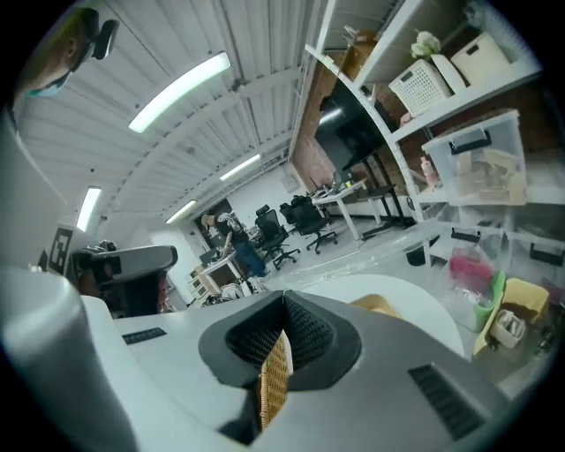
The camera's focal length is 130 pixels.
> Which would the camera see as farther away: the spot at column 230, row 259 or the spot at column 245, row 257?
spot at column 245, row 257
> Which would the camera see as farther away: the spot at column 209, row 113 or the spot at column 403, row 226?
spot at column 209, row 113
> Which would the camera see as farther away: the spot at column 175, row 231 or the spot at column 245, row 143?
spot at column 175, row 231
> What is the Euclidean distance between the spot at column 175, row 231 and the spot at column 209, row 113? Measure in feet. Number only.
13.1
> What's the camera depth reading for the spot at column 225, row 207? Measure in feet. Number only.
15.7
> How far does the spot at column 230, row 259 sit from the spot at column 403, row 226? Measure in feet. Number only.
7.9
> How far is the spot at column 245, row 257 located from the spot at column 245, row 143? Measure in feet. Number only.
9.0
